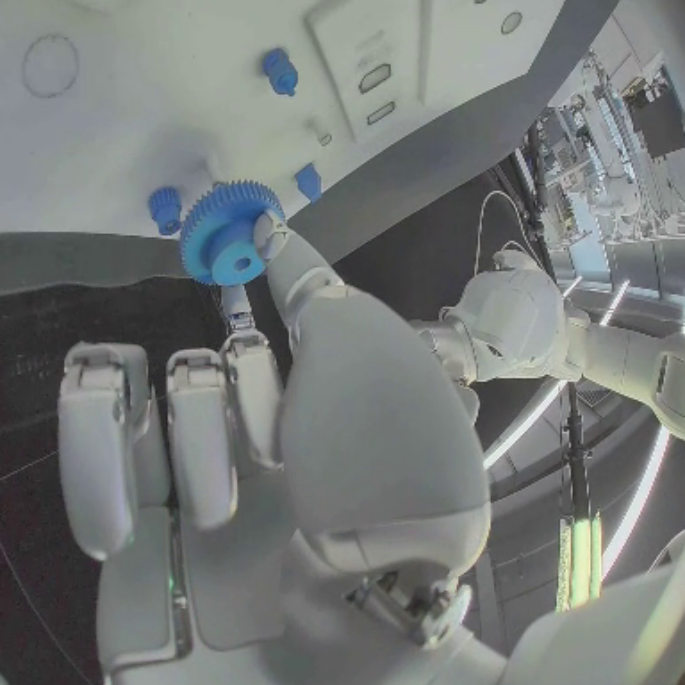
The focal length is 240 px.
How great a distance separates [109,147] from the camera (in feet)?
0.212

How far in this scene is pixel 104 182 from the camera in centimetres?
7.8

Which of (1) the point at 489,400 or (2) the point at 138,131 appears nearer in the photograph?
(2) the point at 138,131

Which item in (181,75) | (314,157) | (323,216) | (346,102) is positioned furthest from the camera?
(323,216)

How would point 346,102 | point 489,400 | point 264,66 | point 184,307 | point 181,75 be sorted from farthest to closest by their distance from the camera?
point 489,400
point 184,307
point 346,102
point 264,66
point 181,75

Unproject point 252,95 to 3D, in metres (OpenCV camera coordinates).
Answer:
(-0.046, -0.109, 0.098)

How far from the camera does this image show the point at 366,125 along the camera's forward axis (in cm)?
16.4

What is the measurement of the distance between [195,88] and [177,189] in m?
0.069

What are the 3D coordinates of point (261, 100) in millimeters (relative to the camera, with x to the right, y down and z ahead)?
(-43, -112, 105)

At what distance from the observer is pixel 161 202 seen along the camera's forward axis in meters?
0.114

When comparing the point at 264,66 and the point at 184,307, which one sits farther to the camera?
the point at 184,307

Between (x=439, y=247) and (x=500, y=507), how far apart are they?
2928 mm

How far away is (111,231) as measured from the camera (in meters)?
0.110

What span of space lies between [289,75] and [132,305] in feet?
2.443

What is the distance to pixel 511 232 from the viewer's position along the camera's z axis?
1.973 ft

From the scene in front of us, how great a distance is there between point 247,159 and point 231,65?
71 millimetres

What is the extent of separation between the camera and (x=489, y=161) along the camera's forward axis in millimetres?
440

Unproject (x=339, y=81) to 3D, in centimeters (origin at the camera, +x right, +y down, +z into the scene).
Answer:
(0.3, -12.4, 11.1)

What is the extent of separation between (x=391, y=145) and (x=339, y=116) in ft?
0.331

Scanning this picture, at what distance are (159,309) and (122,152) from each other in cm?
72.5

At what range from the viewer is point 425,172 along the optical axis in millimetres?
352

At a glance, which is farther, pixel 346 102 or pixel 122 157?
pixel 346 102

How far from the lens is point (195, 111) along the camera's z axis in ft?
0.279
